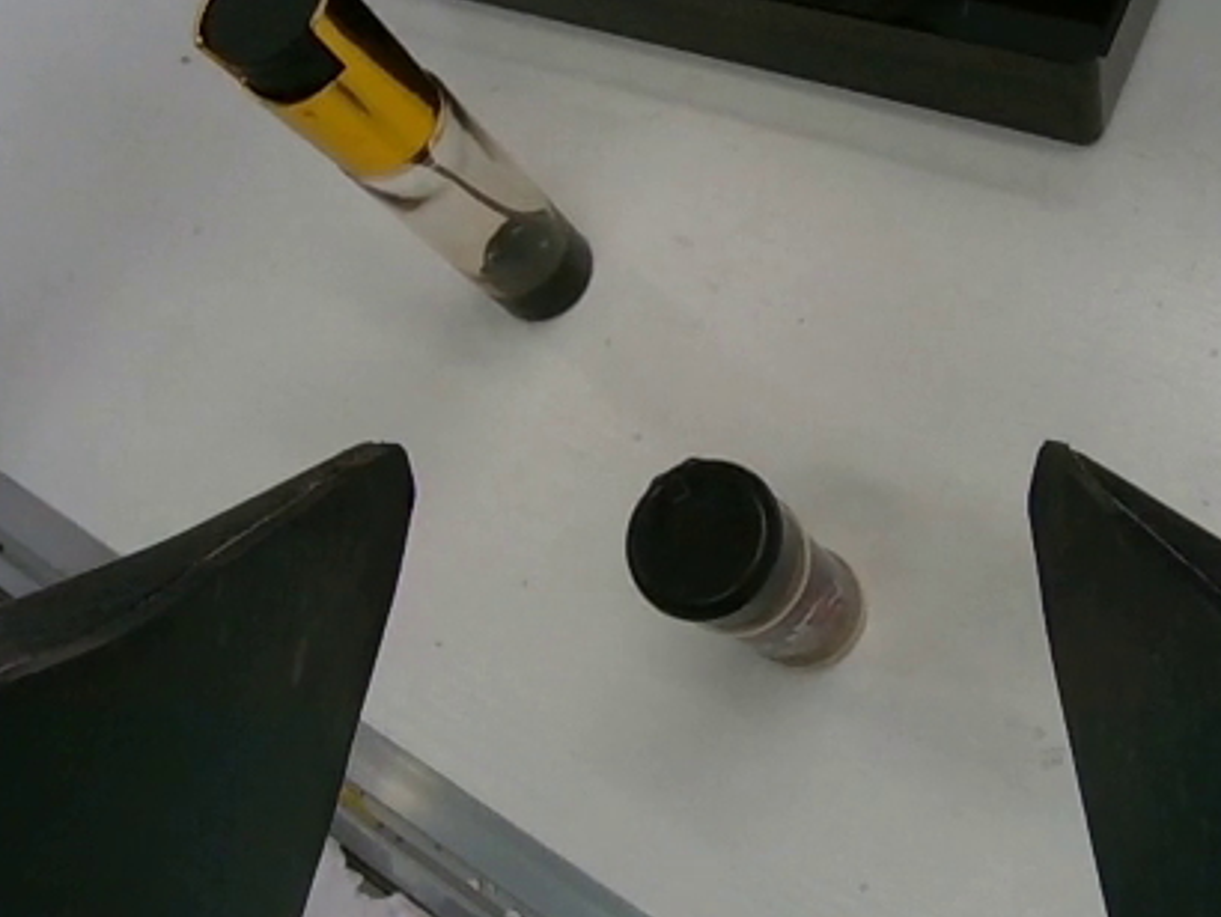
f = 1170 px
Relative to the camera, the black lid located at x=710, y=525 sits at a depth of 29.0 cm.
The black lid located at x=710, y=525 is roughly 3.9 cm across.
